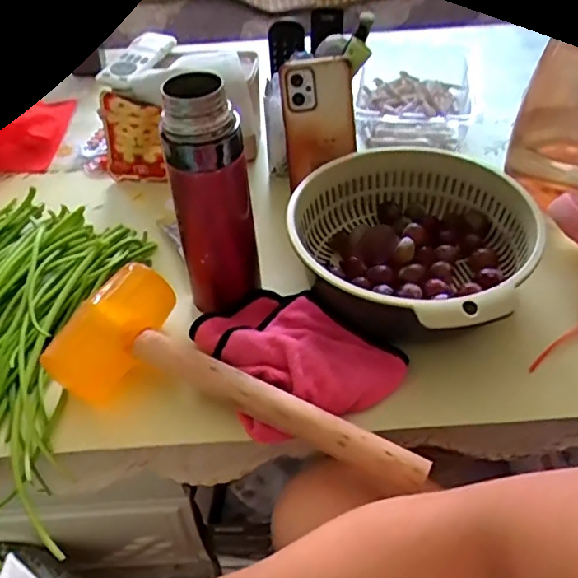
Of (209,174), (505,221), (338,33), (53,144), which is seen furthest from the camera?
(53,144)

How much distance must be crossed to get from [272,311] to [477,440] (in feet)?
0.69

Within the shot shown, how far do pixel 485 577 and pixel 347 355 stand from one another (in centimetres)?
21.0

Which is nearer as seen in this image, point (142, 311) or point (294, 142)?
point (142, 311)

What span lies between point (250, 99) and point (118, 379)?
36.9 cm

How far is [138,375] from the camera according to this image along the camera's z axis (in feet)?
1.61

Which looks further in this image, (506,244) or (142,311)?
(506,244)

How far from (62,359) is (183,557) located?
37.5 cm

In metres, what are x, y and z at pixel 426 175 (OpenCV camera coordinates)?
(0.145, -0.120, 0.612)

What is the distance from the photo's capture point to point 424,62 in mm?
888

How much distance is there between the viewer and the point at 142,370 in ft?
1.61

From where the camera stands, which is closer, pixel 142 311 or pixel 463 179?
pixel 142 311

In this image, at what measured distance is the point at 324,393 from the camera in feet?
1.50

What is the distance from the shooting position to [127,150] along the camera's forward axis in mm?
703

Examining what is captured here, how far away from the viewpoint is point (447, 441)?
1.625ft

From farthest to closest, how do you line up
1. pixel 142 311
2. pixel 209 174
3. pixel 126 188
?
pixel 126 188 > pixel 142 311 > pixel 209 174

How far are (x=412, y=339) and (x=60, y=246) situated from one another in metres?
0.36

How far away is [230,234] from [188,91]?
0.12m

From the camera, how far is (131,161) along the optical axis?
2.321ft

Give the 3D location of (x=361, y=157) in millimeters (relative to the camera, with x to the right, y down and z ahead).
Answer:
(76, -137, 603)

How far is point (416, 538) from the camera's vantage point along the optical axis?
32.8 cm

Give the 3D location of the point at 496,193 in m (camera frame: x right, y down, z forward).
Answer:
(0.204, -0.094, 0.569)

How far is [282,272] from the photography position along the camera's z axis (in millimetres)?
749
